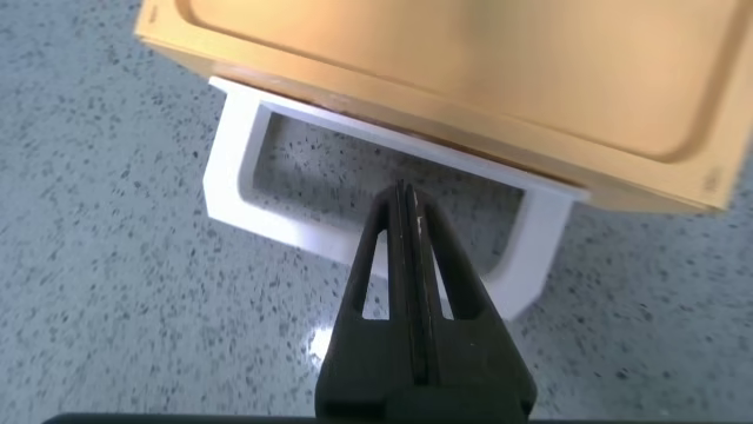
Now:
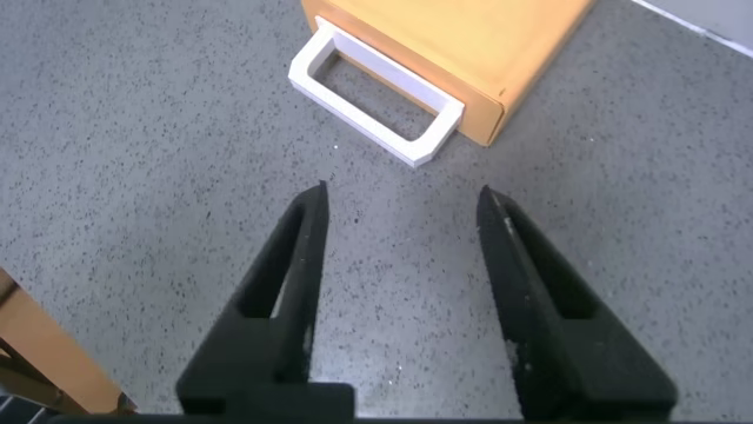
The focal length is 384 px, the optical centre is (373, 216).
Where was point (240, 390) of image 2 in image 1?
on the gripper
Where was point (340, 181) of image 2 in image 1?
hidden
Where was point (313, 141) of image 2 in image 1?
[298, 280]
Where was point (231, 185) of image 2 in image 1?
[197, 391]
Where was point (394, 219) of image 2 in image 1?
hidden
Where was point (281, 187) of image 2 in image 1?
[278, 374]
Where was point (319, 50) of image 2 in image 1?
[245, 140]
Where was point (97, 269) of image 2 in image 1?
out of view
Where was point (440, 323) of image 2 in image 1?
out of view
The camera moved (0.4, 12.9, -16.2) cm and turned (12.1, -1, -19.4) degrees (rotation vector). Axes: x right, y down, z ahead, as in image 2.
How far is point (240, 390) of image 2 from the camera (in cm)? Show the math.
Same point in image 1: it moves with the camera, so can't triangulate
Depth: about 7.9 cm
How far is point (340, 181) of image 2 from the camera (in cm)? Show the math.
Same point in image 1: hidden, so can't triangulate
Depth: about 34.3 cm
